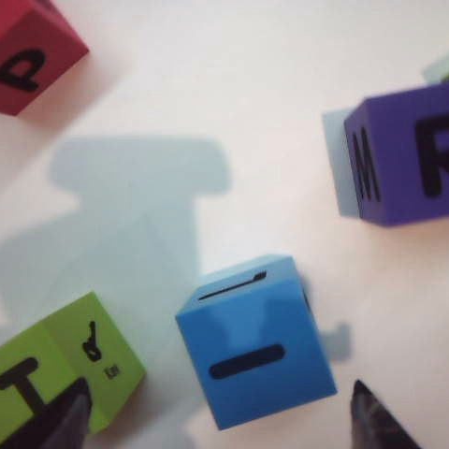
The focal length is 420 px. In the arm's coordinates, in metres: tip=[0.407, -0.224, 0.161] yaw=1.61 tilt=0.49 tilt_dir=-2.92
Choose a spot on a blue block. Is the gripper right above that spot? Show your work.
Blue block: at (246, 325)
Spot straight below the gripper: (252, 318)
Offset right in the image ≈ -0.002 m
Offset up in the image ≈ -0.003 m
Image right, in the arm's axes = (cos(yaw), sin(yaw)) = (cos(1.61), sin(1.61)) = (-0.039, 0.999)
Image up, in the arm's axes = (-sin(yaw), cos(yaw)) = (-0.999, -0.039)
Move = offset right × image right + offset up × image up = -0.002 × (-0.039, 0.999) + (-0.003) × (-0.999, -0.039) = (0.003, -0.002) m
Target = tip + move = (0.407, -0.224) + (0.003, -0.002) = (0.410, -0.226) m
Length of the move = √(0.003² + (-0.002)²) = 0.004 m
Lined up (within 0.02 m)? 0.004 < 0.02, so yes
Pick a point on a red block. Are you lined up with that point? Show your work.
Red block: at (13, 46)
Spot straight below the gripper: (252, 318)
Offset right in the image ≈ -0.098 m
Offset up in the image ≈ 0.105 m
Image right, in the arm's axes = (cos(yaw), sin(yaw)) = (cos(1.61), sin(1.61)) = (-0.039, 0.999)
Image up, in the arm's axes = (-sin(yaw), cos(yaw)) = (-0.999, -0.039)
Move = offset right × image right + offset up × image up = -0.098 × (-0.039, 0.999) + 0.105 × (-0.999, -0.039) = (-0.101, -0.102) m
Target = tip + move = (0.407, -0.224) + (-0.101, -0.102) = (0.306, -0.326) m
Length of the move = √((-0.101)² + (-0.102)²) = 0.144 m
Lined up (within 0.02 m)? 0.144 ≥ 0.02, so no
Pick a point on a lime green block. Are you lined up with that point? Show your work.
Lime green block: at (76, 341)
Spot straight below the gripper: (252, 318)
Offset right in the image ≈ -0.078 m
Offset up in the image ≈ -0.016 m
Image right, in the arm's axes = (cos(yaw), sin(yaw)) = (cos(1.61), sin(1.61)) = (-0.039, 0.999)
Image up, in the arm's axes = (-sin(yaw), cos(yaw)) = (-0.999, -0.039)
Move = offset right × image right + offset up × image up = -0.078 × (-0.039, 0.999) + (-0.016) × (-0.999, -0.039) = (0.019, -0.077) m
Target = tip + move = (0.407, -0.224) + (0.019, -0.077) = (0.426, -0.301) m
Length of the move = √(0.019² + (-0.077)²) = 0.079 m
Lined up (within 0.02 m)? 0.079 ≥ 0.02, so no
